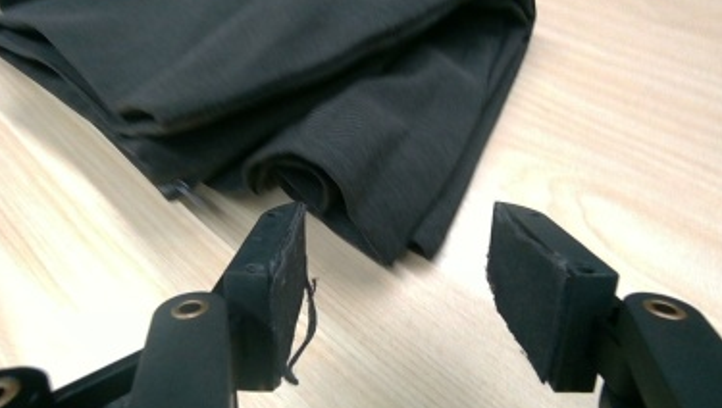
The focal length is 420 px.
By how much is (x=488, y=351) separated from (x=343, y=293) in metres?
0.058

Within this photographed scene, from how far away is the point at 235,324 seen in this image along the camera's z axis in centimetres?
7.1

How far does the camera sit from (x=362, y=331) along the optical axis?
0.157 metres

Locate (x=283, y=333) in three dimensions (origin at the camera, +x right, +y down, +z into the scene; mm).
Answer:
(-15, 25, 79)

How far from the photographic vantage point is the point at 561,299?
2.78 inches

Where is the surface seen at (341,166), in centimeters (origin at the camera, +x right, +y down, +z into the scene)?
(-0.7, -1.3, 14.6)

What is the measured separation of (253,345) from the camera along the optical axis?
7.3 cm

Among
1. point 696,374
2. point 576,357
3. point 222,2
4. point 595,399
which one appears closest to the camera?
point 696,374

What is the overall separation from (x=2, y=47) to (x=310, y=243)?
8.13 inches

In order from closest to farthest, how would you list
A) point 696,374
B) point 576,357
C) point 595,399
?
point 696,374, point 576,357, point 595,399

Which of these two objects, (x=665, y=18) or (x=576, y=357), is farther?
(x=665, y=18)

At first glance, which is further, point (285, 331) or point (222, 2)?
point (222, 2)

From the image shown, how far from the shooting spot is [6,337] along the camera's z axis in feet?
0.532

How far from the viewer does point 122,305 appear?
0.168m

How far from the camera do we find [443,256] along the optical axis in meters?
0.173

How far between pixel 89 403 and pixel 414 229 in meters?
0.127

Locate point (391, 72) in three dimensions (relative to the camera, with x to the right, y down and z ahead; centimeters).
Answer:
(1.5, -6.3, 20.0)

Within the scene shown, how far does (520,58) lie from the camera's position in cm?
23.5

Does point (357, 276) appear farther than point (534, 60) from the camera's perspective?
No

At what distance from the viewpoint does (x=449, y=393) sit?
0.144 meters

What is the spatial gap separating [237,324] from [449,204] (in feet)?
0.415

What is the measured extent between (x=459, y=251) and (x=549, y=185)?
0.183 feet

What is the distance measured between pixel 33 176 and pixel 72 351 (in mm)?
103
